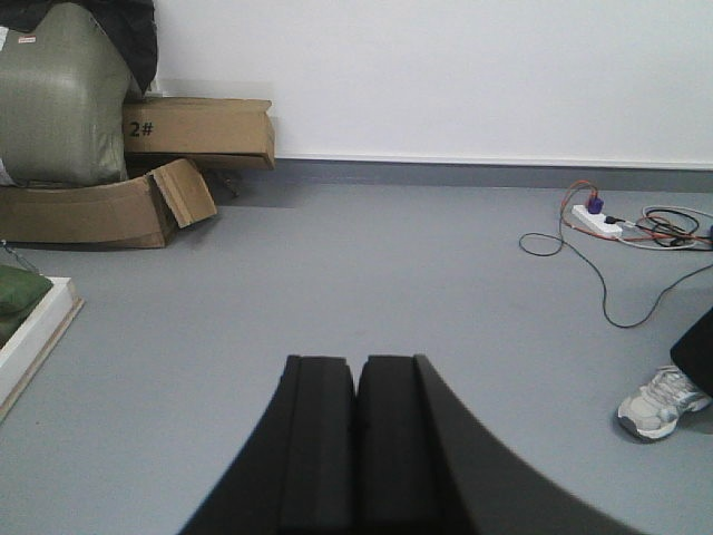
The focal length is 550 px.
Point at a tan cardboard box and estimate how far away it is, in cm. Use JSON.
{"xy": [218, 133], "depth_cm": 194.9}
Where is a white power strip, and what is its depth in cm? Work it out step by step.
Position in the image: (593, 220)
Edges: (571, 209), (621, 234)
Size in the image = sqrt((621 - 571)**2 + (234 - 209)**2) = 56 px
True size ~ 20.7 cm
Depth = focal length * true size / size in the image = 550 * 20.7 / 56 = 203.3 cm
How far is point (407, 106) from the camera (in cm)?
217.9
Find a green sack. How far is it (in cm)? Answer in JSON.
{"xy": [23, 289], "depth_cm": 142.6}
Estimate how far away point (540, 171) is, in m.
2.312
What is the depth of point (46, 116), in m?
1.642
